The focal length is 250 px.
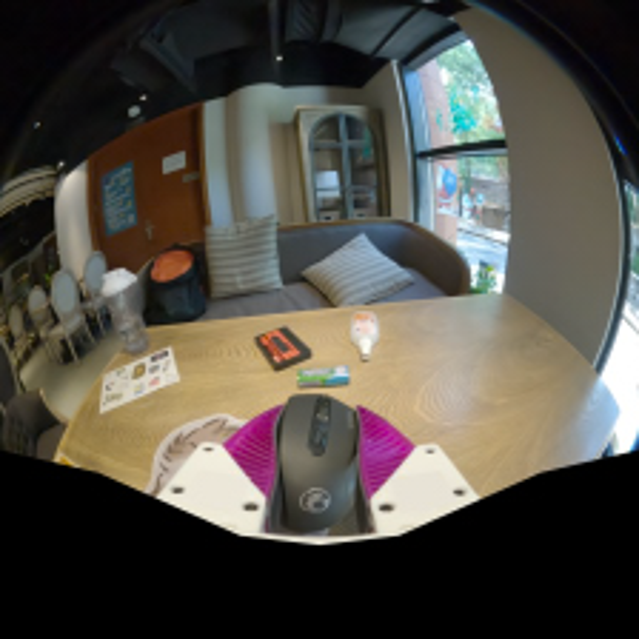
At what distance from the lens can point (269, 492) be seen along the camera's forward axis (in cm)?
7.4

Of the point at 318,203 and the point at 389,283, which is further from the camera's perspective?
the point at 318,203

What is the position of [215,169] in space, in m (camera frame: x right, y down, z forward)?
(-1.114, -1.586, 2.140)

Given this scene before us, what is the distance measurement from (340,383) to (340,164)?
7.550 feet

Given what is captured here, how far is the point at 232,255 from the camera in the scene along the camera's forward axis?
1.315 metres

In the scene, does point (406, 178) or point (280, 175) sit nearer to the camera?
point (406, 178)

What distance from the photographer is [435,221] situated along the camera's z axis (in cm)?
188.3

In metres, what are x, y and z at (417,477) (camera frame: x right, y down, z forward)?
(0.039, 0.063, 0.078)

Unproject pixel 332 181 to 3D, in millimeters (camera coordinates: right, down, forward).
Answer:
(117, -1299, 2109)

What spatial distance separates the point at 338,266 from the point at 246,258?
51.0 centimetres

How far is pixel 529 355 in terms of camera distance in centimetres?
39.4

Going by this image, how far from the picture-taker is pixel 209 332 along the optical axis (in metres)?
0.599

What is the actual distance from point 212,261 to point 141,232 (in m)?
2.013

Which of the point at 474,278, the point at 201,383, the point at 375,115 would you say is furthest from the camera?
the point at 375,115

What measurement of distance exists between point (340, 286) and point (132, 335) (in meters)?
0.927

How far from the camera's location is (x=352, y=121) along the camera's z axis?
1.813m

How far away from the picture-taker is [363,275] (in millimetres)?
1229

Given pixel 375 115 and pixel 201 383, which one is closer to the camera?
pixel 201 383

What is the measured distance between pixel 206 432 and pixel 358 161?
2506 mm

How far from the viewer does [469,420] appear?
29.9 cm

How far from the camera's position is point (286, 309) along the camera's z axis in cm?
117.0

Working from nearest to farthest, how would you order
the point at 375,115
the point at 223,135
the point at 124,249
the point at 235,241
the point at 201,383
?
the point at 201,383 < the point at 235,241 < the point at 375,115 < the point at 223,135 < the point at 124,249

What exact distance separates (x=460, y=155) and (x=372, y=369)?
1691mm
